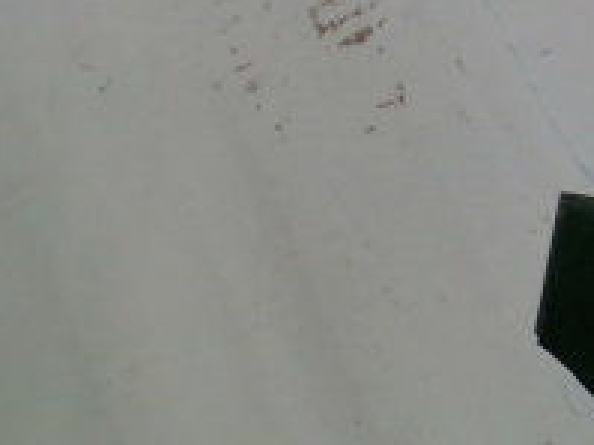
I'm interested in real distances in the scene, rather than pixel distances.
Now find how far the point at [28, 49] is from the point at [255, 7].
Around 10.9 centimeters.
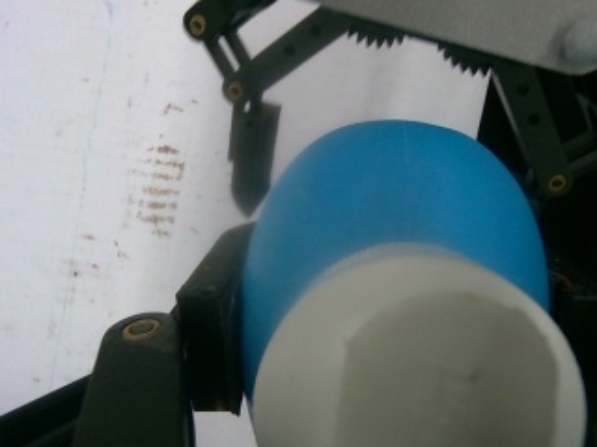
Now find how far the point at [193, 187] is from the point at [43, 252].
Around 13.3 centimeters.
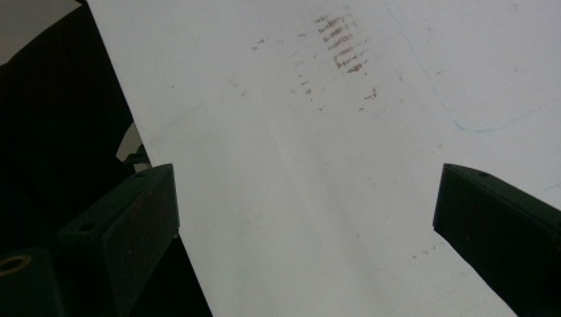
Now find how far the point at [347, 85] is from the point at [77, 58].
Around 42.2 centimeters.
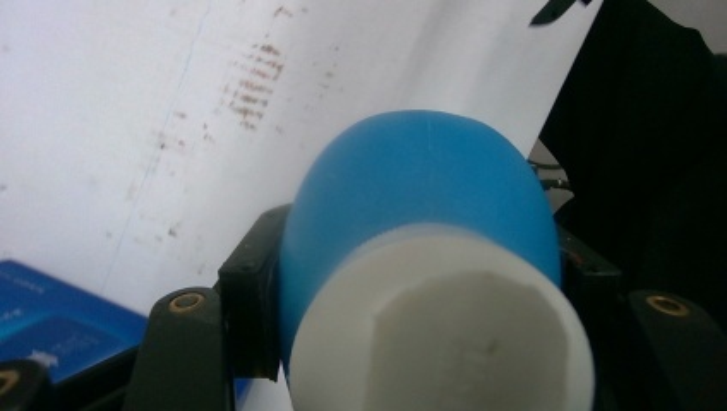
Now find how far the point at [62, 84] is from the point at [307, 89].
Around 21.4 centimeters.
